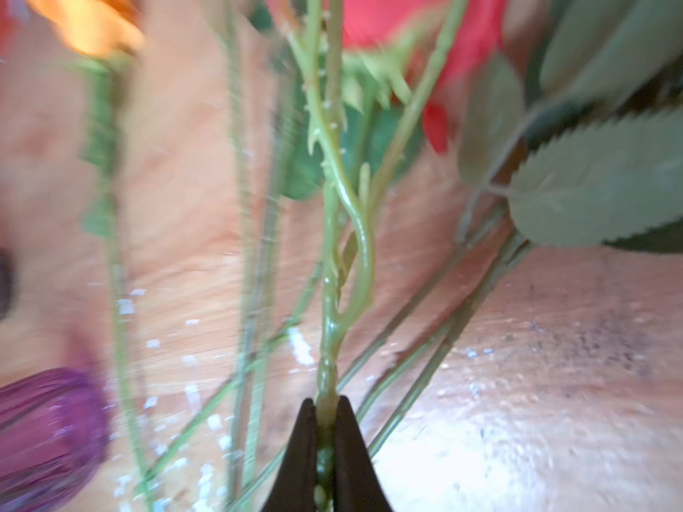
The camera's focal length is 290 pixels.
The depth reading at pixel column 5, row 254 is 33.9cm.
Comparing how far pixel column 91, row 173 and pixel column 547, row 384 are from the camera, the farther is pixel column 91, row 173.
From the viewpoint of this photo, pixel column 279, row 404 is 17.4cm away.
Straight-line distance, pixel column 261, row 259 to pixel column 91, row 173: 22.1cm.
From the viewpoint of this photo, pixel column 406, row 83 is 12.1cm away.
